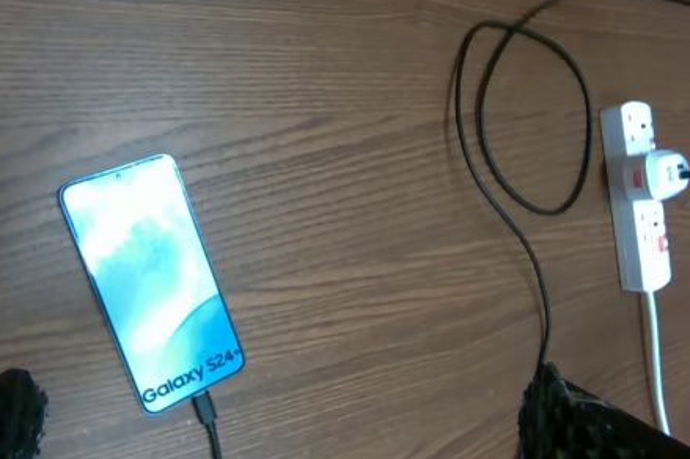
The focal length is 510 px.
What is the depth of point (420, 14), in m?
0.451
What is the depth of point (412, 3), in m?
0.447
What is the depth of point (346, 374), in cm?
40.4
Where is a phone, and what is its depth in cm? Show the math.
Position in the image: (132, 222)
Endpoints: (113, 170), (197, 393)
Size in pixels = sqrt((197 - 113)**2 + (393 - 170)**2) = 238 px
Physical size ~ 15.7 cm
Depth = focal length * physical size / size in pixels = 510 * 15.7 / 238 = 33.6 cm
